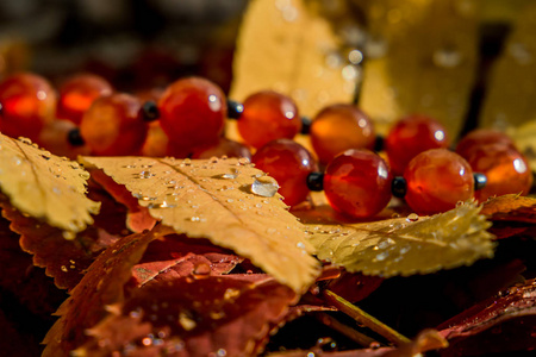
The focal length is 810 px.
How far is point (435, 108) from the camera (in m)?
0.17
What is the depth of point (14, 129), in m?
0.14
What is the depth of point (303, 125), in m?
0.15
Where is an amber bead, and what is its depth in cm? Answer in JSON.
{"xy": [193, 112], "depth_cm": 13.1}
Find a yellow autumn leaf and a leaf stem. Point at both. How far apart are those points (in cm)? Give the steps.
Yellow autumn leaf: pixel (220, 210), depth ≈ 9.6 cm
Leaf stem: pixel (365, 318), depth ≈ 9.7 cm
Gap in the image plane ≈ 2.2 cm
Depth gap = 9.7 - 9.6 = 0.1 cm
Total distance = √(gap in the image plane² + depth gap²) = √(2.2² + 0.1²) = 2.2 cm
